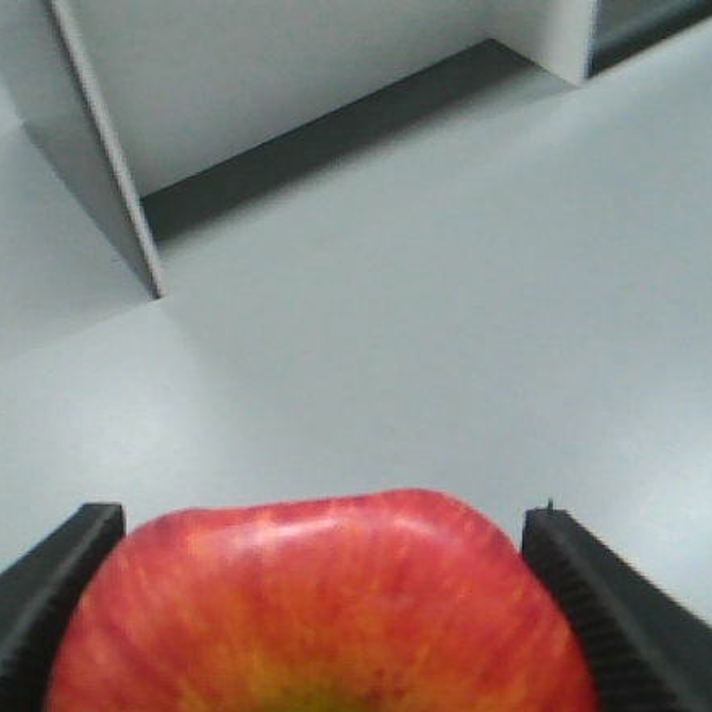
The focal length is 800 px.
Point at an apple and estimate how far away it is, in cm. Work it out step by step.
Position in the image: (370, 636)
Edges: (67, 634), (571, 634)
Span in the image = 571 - 67 = 504 px
True span ≈ 5.8 cm
Distance from the camera = focal length * true span / span in the image = 800 * 5.8 / 504 = 9.2 cm
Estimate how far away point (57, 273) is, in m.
1.68
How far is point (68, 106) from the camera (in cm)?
140.1
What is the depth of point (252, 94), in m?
1.81
